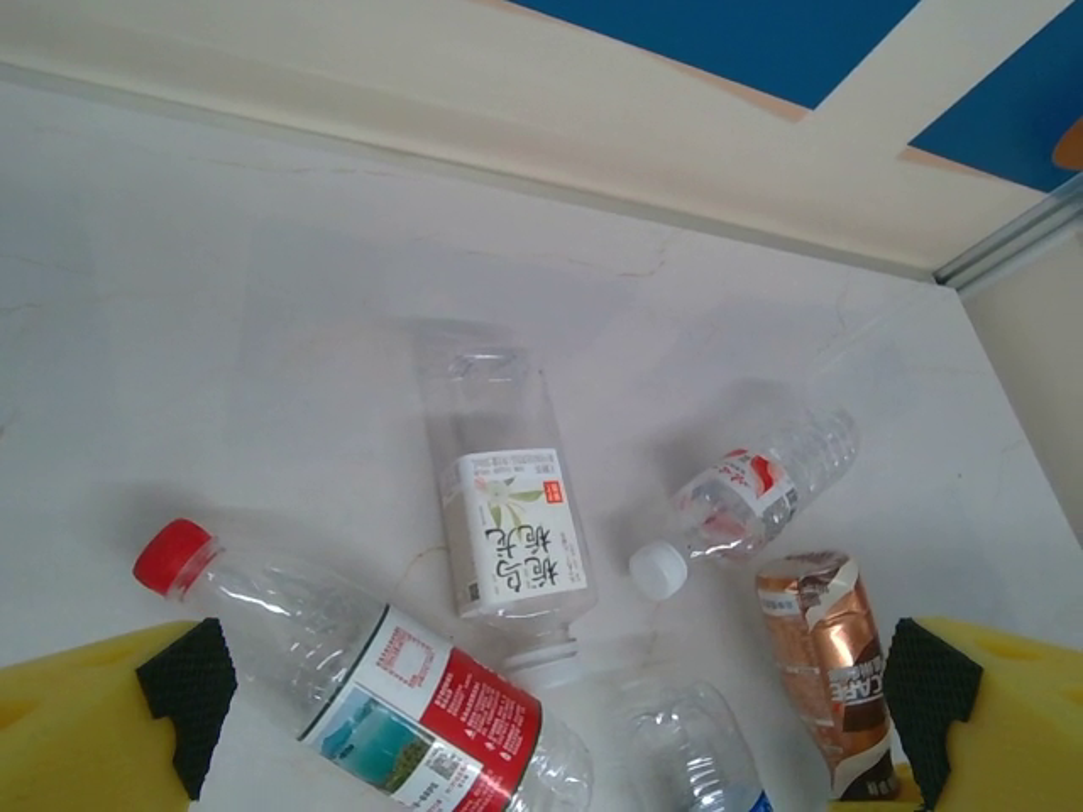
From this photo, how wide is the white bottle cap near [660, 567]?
1.3 in
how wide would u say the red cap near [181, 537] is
Best guess: 0.7 in.
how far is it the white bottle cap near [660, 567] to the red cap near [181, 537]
They're about 9.9 in apart.
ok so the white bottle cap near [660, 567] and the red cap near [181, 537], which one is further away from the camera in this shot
The white bottle cap is more distant.
